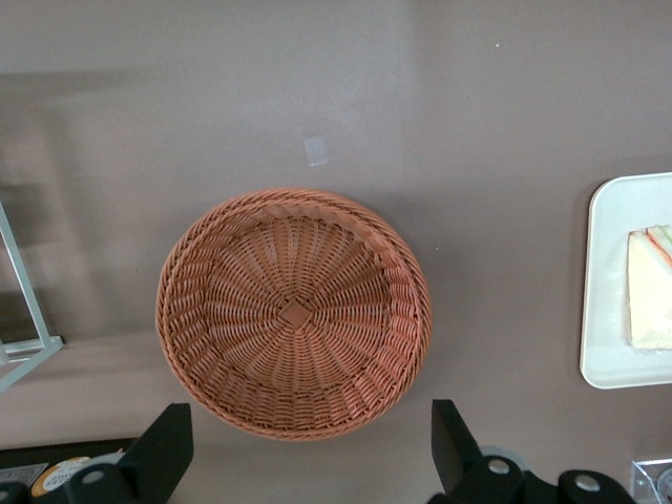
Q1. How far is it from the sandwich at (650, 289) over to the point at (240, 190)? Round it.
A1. 50 cm

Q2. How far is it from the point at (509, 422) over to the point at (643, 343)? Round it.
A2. 19 cm

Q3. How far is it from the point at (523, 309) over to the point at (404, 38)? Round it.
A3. 34 cm

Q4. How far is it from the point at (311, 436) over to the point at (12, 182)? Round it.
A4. 45 cm

